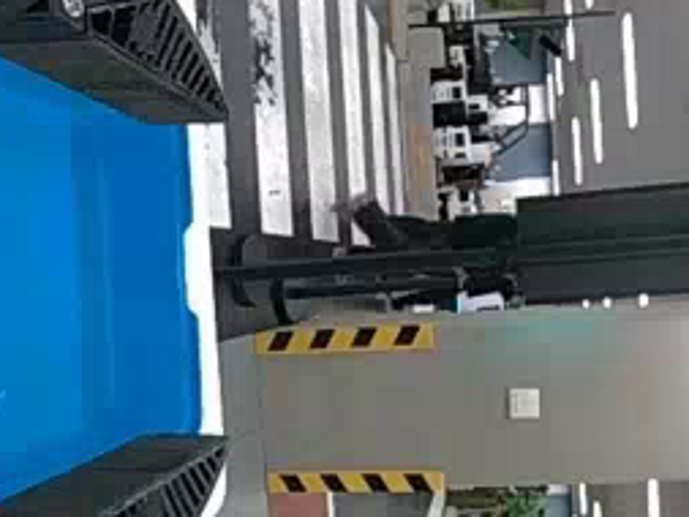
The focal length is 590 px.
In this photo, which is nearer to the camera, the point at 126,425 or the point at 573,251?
the point at 126,425

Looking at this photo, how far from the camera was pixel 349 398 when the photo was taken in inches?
102.45

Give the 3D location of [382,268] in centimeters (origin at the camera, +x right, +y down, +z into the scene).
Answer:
(12.2, 3.1, 181.3)

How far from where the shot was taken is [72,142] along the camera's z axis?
55.5cm

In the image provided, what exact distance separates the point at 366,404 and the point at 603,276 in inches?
49.45

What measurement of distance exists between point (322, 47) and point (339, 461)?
273.2cm

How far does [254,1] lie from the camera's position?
2.980m

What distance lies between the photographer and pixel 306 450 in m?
2.650

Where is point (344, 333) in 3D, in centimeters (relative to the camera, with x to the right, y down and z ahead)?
(1.0, 33.2, 262.8)

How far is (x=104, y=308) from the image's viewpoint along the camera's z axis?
0.573 meters

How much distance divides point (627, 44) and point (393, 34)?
2.697 m

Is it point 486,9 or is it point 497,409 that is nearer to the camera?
point 497,409

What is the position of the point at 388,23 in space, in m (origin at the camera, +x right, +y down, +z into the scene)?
(0.499, -2.581, 6.547)

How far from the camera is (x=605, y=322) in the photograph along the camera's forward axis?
2324 millimetres

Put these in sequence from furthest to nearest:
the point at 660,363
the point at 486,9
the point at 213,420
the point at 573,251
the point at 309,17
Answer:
1. the point at 486,9
2. the point at 309,17
3. the point at 660,363
4. the point at 573,251
5. the point at 213,420

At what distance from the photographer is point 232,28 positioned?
2.749 metres

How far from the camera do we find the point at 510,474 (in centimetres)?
241.6

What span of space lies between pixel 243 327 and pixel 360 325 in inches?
20.07

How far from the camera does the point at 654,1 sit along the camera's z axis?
5425 millimetres

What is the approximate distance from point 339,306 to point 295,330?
4.573 feet

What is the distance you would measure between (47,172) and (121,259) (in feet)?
0.320

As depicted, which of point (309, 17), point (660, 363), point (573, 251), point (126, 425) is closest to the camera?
point (126, 425)

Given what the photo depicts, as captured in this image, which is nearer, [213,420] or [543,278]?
[213,420]
